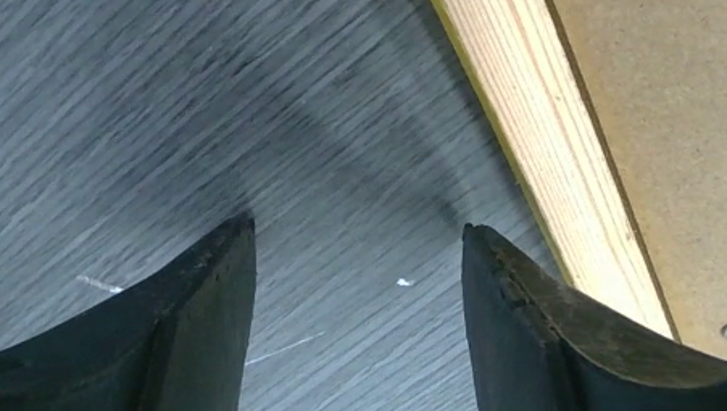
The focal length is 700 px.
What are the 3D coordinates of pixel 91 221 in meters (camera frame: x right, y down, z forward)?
(-0.056, 0.003, 0.145)

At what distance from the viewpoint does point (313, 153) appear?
0.142m

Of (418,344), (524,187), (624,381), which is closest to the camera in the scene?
(624,381)

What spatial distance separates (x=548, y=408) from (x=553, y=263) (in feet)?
0.305

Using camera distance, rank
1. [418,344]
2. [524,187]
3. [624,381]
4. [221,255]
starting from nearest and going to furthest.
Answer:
[624,381] → [221,255] → [524,187] → [418,344]

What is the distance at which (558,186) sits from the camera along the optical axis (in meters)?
0.153

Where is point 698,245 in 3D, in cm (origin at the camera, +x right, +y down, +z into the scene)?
(8.1, 1.0, 16.8)

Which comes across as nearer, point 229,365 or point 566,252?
point 229,365

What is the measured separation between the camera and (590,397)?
6.5cm

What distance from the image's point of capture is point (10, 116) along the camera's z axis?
13.0 centimetres

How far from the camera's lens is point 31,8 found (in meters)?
0.119

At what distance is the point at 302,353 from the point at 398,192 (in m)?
0.051

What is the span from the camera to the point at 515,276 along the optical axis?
10.9cm

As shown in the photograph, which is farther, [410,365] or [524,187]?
[410,365]

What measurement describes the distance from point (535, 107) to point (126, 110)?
0.081m

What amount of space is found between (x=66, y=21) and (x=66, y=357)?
68 millimetres

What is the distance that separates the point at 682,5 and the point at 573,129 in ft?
0.106

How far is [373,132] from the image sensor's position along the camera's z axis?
0.141 metres

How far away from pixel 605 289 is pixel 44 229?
12.9cm

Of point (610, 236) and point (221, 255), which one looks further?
point (610, 236)

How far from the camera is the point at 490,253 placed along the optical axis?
120 millimetres

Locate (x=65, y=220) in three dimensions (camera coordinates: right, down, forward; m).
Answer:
(-0.061, 0.003, 0.144)

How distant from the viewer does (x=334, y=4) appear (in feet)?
0.409
